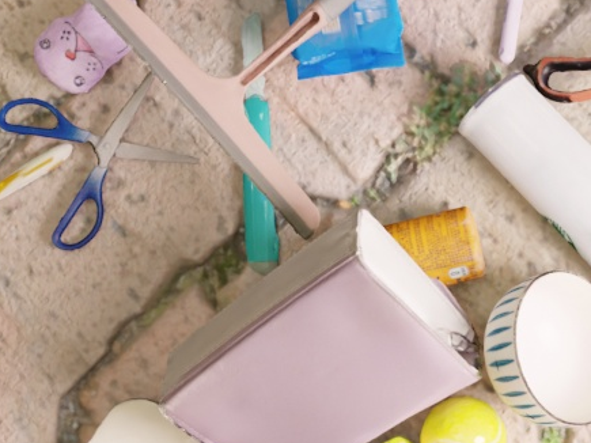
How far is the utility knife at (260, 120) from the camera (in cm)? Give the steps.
Opposite edges: (249, 15), (264, 273)
Real span parallel to the image plane ≈ 21.3 cm
Span in the image = √((264 − 249)² + (273 − 15)²) = 258 px
Focal length ≈ 1250 px
Distance = focal length × real span ÷ span in the image = 1250 × 21.3 ÷ 258 = 103.2 cm
